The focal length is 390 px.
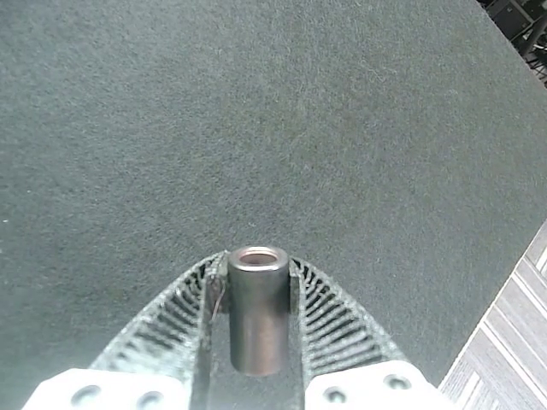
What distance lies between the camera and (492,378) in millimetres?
1188

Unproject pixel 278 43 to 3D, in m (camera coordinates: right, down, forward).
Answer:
(0.005, -0.098, 0.244)

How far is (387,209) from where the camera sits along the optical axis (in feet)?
0.779

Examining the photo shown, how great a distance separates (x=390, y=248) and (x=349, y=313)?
14.0cm

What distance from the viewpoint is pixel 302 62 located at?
24.7 cm

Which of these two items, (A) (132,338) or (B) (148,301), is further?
(B) (148,301)

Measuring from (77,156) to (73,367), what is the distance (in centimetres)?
9.0

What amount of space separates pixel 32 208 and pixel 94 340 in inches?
2.42

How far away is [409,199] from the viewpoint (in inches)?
9.72

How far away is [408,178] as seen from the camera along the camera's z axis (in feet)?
0.826

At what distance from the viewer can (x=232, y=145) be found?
21.0 cm

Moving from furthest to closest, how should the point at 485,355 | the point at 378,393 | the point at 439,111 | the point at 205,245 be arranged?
the point at 485,355 → the point at 439,111 → the point at 205,245 → the point at 378,393

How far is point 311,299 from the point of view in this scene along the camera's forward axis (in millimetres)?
107

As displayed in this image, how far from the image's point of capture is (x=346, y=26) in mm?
273

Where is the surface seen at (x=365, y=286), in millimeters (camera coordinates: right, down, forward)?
(53, 48, 215)

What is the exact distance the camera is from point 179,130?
7.92 inches

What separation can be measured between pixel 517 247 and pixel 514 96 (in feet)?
0.440

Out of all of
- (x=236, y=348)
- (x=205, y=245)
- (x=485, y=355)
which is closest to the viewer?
(x=236, y=348)

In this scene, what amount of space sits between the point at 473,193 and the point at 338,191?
0.109 metres

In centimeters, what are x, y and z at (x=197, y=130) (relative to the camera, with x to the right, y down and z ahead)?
(-3.8, -3.7, 20.5)

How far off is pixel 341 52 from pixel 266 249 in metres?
0.183

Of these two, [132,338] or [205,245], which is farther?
[205,245]

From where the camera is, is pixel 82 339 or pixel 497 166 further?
pixel 497 166
